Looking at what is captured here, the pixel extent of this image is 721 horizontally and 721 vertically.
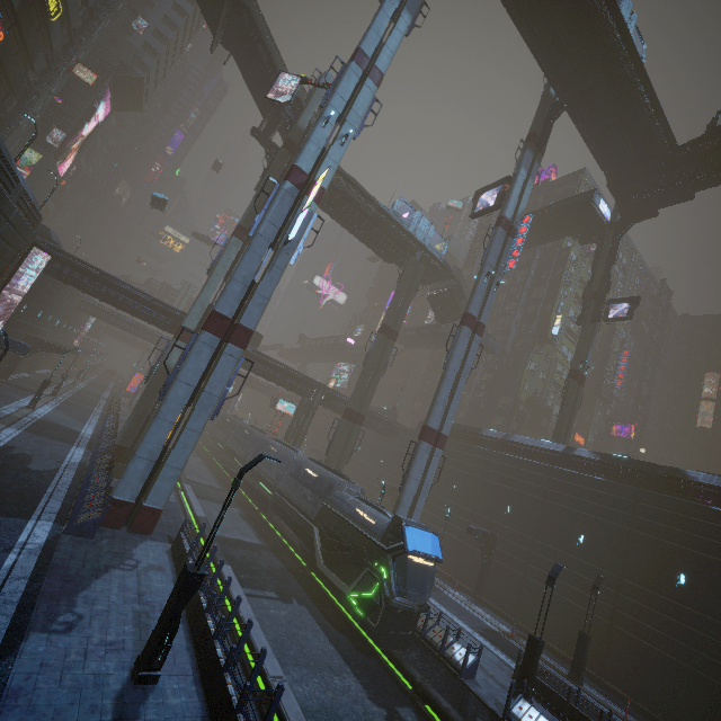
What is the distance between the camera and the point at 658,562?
22.7m

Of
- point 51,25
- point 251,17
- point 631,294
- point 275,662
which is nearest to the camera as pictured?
point 275,662

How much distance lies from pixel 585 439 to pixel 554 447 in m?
32.4

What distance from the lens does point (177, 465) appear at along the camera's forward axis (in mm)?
16250

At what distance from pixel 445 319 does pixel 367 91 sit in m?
27.8

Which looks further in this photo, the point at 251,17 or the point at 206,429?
the point at 206,429

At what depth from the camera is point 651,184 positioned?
1372 inches

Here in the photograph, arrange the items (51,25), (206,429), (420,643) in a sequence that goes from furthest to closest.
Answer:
1. (206,429)
2. (51,25)
3. (420,643)

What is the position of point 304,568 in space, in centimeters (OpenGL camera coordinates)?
(-346, -1291, -2239)

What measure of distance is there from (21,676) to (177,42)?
82.0 m

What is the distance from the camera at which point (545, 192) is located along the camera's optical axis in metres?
62.9

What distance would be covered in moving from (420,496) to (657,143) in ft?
121

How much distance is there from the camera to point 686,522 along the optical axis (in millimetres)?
22438

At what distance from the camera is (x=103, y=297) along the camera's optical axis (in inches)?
1181

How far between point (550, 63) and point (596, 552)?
38.1 metres

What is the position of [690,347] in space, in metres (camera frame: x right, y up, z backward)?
(69.81, 2.74, -76.38)

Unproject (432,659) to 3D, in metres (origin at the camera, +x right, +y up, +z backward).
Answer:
(3.15, -13.19, -15.90)

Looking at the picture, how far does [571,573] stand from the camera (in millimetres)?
25719

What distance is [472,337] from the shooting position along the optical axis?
27.2 meters

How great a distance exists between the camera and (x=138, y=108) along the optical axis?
2391 inches

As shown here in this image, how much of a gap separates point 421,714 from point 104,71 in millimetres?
76897

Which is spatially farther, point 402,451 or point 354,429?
point 402,451
